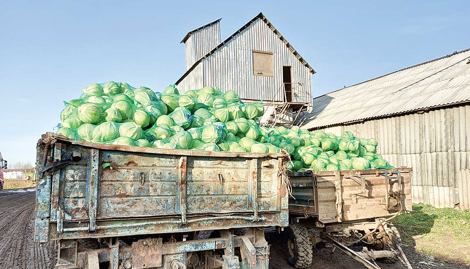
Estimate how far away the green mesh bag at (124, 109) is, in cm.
488.7
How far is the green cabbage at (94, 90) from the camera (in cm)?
550.8
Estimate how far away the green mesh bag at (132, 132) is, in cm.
449.2
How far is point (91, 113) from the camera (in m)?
4.68
